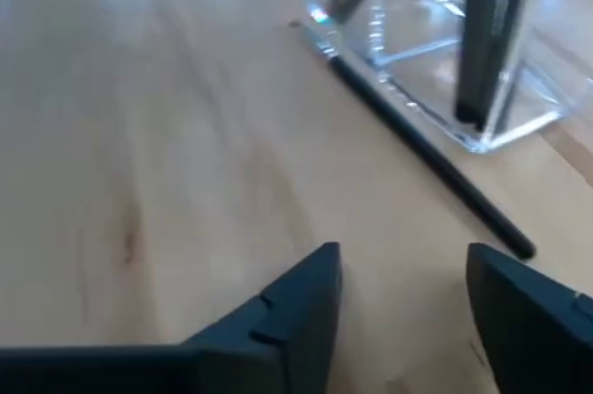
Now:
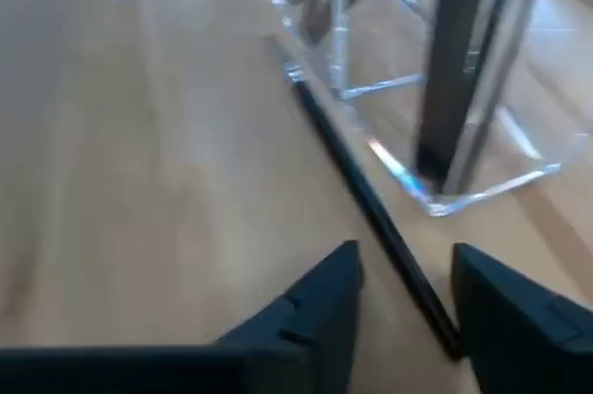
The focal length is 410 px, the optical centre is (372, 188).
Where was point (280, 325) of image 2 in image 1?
on the gripper
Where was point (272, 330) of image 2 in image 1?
on the gripper
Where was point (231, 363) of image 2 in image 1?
on the gripper
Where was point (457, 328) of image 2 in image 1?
on the gripper
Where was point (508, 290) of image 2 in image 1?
on the gripper
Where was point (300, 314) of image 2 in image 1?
on the gripper
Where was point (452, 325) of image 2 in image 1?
on the gripper
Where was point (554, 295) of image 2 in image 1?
on the gripper
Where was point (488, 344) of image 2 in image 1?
on the gripper
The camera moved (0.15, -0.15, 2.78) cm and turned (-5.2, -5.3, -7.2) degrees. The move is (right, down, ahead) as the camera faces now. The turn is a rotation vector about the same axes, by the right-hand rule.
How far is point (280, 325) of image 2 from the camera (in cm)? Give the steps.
In image 1: it moves with the camera, so can't triangulate
Depth ≈ 6.2 cm
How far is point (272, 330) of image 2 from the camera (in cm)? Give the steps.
In image 1: it moves with the camera, so can't triangulate
Depth ≈ 6.1 cm
